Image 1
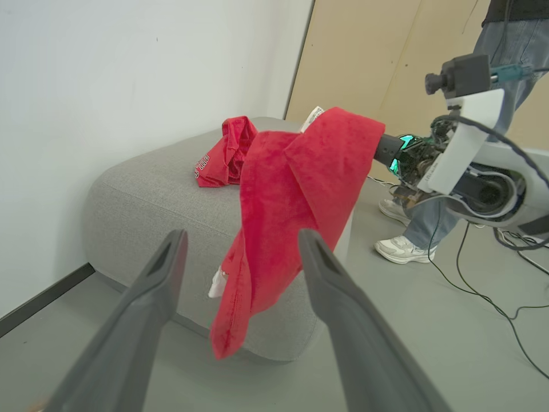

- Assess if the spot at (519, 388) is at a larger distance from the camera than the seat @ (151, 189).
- Yes.
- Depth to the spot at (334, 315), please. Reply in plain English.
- Estimated at 79 mm.
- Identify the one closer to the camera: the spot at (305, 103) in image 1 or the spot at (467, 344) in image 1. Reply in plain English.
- The spot at (467, 344) in image 1 sits closer.
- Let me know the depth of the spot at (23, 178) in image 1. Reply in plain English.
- I'd say 443 mm.
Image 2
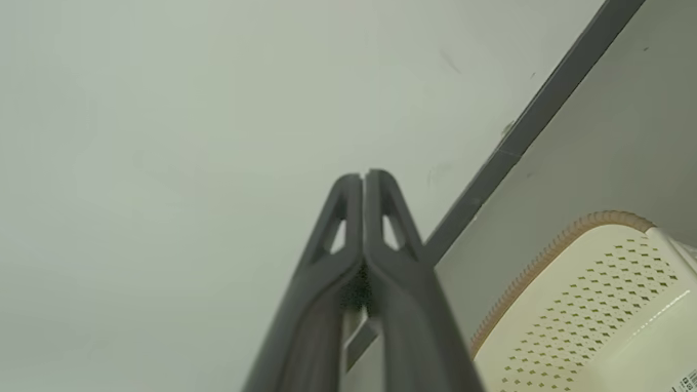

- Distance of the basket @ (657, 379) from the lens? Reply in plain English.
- That's 456 mm.
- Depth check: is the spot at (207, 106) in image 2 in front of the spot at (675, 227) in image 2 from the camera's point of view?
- No.
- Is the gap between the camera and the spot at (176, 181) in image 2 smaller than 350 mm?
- No.
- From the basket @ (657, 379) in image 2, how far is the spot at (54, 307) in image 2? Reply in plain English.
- It comes to 754 mm.
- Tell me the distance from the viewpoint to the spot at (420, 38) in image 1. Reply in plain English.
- The camera is 1405 mm from the spot at (420, 38) in image 1.
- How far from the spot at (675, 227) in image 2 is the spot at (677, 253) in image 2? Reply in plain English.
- They're about 156 mm apart.
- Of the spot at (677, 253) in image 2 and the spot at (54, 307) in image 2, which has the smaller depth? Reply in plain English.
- Closer: the spot at (677, 253) in image 2
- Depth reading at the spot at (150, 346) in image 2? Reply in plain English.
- Roughly 814 mm.
